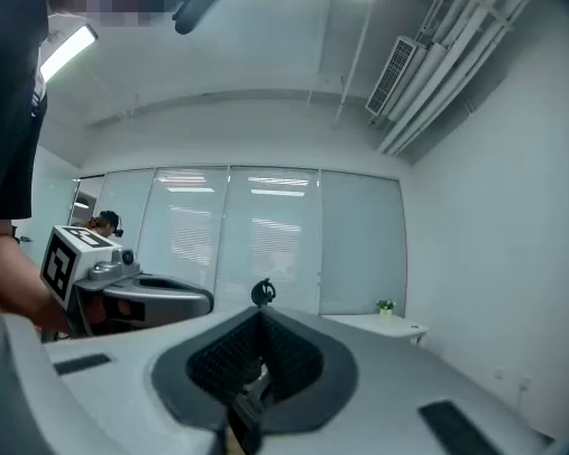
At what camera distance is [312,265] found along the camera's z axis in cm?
183.1

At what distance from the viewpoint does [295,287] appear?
1775mm

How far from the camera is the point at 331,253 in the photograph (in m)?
1.869

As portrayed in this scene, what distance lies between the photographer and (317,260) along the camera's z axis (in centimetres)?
184.3

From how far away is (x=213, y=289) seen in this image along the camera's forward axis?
5.646 feet

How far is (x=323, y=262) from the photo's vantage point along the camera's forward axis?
1846 millimetres
